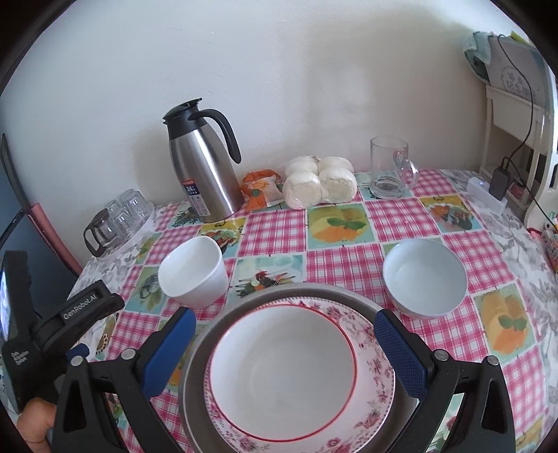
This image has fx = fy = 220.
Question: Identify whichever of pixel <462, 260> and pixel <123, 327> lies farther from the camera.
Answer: Pixel <123, 327>, I'd say.

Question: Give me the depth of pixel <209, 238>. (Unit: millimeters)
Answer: It's roughly 336 millimetres from the lens.

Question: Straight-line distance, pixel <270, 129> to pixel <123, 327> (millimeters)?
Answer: Looks like 572 millimetres.

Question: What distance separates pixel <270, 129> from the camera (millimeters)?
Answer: It's about 497 millimetres away.

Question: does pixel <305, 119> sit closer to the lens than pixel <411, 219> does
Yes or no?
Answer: No

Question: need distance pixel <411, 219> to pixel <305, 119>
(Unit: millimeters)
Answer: Just about 348 millimetres.

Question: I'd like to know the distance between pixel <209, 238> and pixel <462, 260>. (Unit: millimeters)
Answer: Straight line: 423 millimetres.

